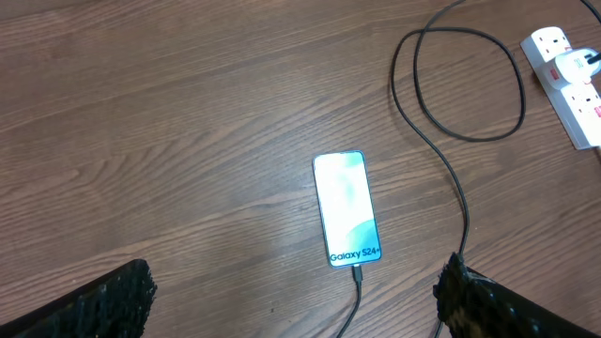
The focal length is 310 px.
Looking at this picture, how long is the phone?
6.2 in
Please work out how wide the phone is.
2.9 in
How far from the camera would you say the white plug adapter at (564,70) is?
17.9 in
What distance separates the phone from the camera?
16.8 in
